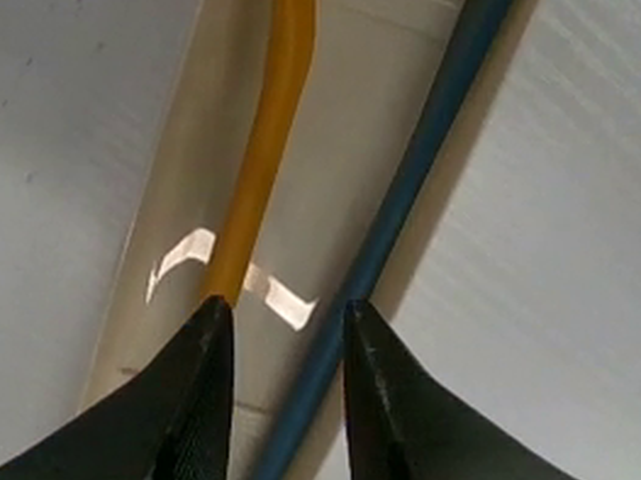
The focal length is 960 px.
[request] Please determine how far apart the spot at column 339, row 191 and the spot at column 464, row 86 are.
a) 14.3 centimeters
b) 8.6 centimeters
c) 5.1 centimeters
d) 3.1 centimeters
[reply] d
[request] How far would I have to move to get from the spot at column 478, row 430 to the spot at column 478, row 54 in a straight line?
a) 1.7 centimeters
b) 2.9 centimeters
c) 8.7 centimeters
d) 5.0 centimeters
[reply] c
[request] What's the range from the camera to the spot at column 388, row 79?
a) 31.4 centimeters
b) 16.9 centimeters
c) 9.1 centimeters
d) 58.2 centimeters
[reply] b
